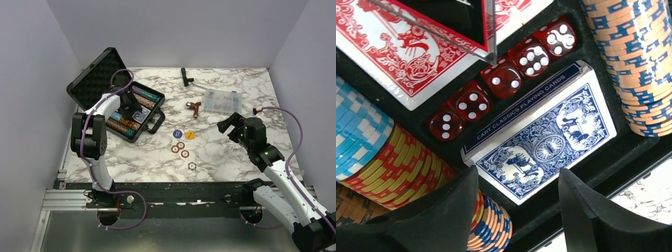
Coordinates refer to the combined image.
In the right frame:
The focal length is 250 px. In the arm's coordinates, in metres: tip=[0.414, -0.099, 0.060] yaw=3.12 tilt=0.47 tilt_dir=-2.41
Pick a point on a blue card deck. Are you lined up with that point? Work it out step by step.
Blue card deck: at (543, 142)
Going straight down, the gripper lands at: (512, 164)
Offset right in the picture ≈ 0.020 m
Offset up in the picture ≈ 0.013 m
Picture right, in the arm's axes = (cos(yaw), sin(yaw)) = (cos(3.12), sin(3.12)) = (-1.000, 0.022)
Picture up, in the arm's axes = (-sin(yaw), cos(yaw)) = (-0.022, -1.000)
Move = offset right × picture right + offset up × picture up = 0.020 × (-1.000, 0.022) + 0.013 × (-0.022, -1.000) = (-0.020, -0.013) m
Goal = tip + move = (0.414, -0.099) + (-0.020, -0.013) = (0.394, -0.112) m
Distance to move = √((-0.020)² + (-0.013)²) = 0.024 m
Lined up (within 0.02 m)? 0.024 ≥ 0.02, so no
